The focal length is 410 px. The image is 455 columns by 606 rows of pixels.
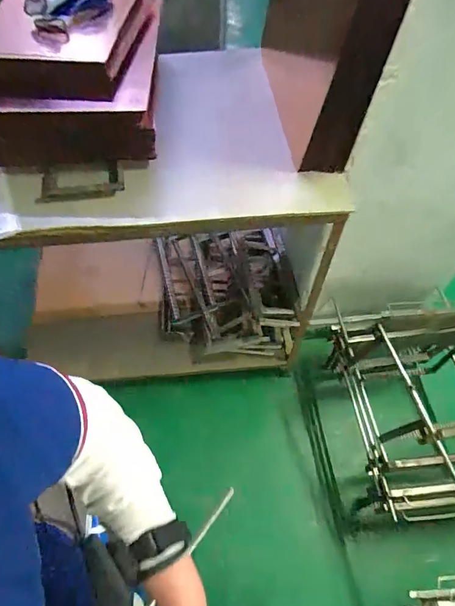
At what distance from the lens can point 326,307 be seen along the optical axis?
1.691 metres

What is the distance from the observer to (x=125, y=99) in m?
0.989

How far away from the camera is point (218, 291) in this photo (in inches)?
73.99

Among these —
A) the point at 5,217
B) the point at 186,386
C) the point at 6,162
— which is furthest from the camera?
the point at 186,386

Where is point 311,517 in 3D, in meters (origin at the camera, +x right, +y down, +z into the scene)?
(0.331, 0.870, 1.569)

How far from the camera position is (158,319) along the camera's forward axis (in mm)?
1652

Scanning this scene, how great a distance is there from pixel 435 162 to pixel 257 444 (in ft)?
3.930

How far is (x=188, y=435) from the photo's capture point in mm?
1785

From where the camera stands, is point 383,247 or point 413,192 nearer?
point 413,192

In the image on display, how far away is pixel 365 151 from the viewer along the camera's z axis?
1155 millimetres

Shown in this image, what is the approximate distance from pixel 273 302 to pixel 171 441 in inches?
29.88

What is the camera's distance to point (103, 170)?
1.078 metres

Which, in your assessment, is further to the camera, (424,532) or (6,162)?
(424,532)

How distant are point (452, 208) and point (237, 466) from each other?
1.237 m

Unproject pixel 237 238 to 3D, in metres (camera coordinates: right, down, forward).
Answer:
(0.031, -0.251, 1.801)

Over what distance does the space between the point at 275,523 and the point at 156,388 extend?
0.758 metres

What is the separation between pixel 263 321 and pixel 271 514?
814mm

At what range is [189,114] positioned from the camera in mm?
1358

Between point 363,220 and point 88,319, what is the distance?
3.544 feet

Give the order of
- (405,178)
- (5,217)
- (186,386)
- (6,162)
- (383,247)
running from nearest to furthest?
(5,217) < (6,162) < (405,178) < (383,247) < (186,386)

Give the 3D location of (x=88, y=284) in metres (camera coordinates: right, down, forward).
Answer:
(-0.590, -0.065, 1.709)

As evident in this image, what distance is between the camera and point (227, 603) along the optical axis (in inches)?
55.64

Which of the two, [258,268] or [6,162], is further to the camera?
[258,268]
